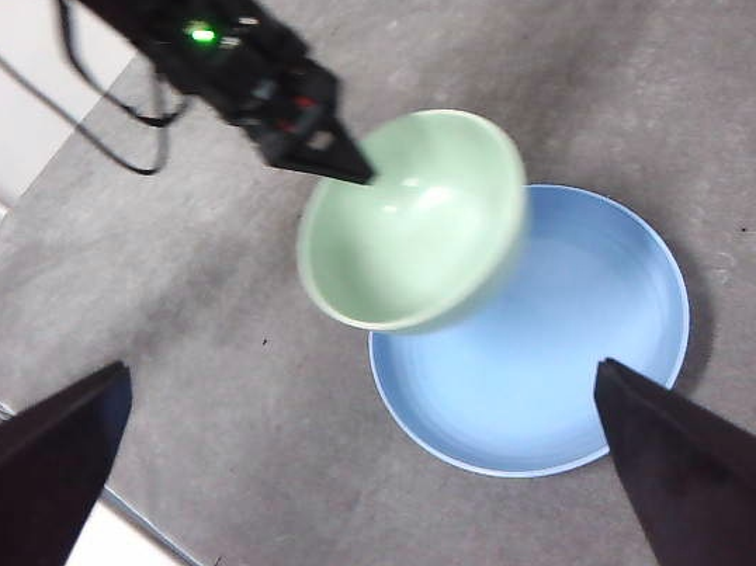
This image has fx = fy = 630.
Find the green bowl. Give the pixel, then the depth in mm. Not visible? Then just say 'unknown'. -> (416, 218), 416 mm
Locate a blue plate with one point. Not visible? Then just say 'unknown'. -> (550, 357)
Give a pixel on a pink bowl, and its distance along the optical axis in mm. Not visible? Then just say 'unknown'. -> unknown
